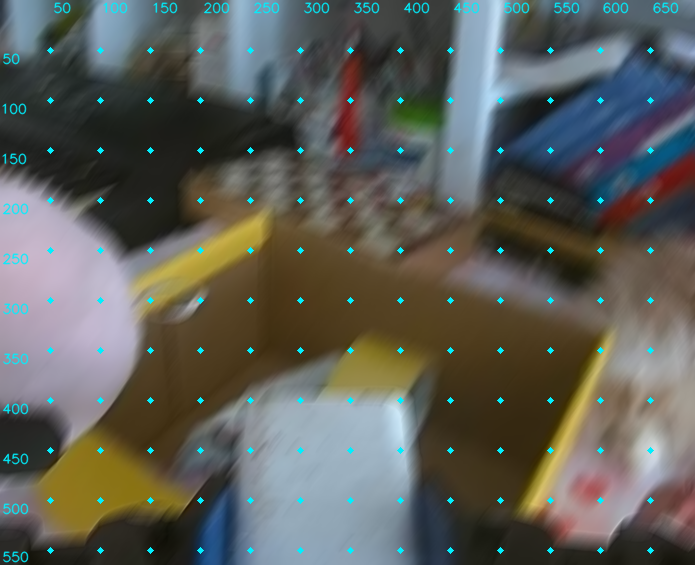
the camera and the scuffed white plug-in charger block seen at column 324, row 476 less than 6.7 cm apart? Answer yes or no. No.
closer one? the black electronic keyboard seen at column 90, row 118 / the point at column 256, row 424 The point at column 256, row 424.
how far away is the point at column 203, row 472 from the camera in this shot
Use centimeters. Roughly 31.8 cm.
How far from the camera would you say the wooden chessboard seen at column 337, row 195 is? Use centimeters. Roughly 63.6 cm.
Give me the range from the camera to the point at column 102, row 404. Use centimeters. Roughly 15.1 cm.
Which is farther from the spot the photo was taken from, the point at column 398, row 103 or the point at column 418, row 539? The point at column 398, row 103.
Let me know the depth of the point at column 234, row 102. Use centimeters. Roughly 84.1 cm.
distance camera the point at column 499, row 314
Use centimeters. Roughly 34.8 cm.
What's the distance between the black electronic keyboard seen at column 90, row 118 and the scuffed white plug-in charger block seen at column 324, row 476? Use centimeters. Roughly 87.7 cm.
